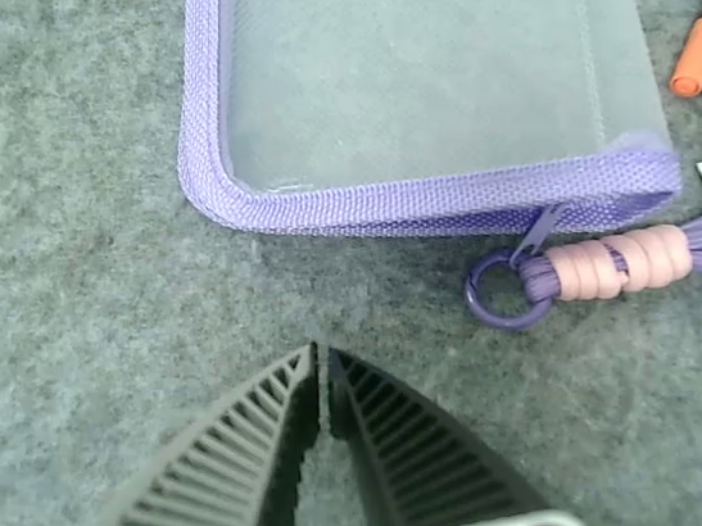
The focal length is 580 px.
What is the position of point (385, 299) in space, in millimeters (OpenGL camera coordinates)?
(10, -10, -158)

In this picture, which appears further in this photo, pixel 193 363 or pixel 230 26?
pixel 230 26

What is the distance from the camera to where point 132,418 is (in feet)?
0.485

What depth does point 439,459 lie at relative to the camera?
9.3 centimetres

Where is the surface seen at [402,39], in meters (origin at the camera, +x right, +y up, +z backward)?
(0.016, 0.070, -0.182)

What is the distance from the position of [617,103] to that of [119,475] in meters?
0.176

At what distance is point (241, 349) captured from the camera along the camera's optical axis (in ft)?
0.504

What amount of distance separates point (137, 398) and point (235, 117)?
0.083 metres

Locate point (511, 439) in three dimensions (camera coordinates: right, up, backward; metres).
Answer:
(0.042, -0.046, -0.150)

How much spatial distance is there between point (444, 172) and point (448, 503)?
10.7 centimetres

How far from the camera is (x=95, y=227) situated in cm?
16.1

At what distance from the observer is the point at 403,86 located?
17.7cm

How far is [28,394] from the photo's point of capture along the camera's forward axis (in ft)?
0.487

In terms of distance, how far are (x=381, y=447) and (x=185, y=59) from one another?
0.415 feet

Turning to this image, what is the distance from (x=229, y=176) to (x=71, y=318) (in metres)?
0.056

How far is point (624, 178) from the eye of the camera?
0.423 ft

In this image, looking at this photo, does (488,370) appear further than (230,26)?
No

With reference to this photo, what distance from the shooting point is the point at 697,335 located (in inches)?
6.27

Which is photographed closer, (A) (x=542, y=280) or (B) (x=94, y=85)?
(A) (x=542, y=280)

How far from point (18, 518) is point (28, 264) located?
2.50 inches

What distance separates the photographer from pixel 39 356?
151 millimetres
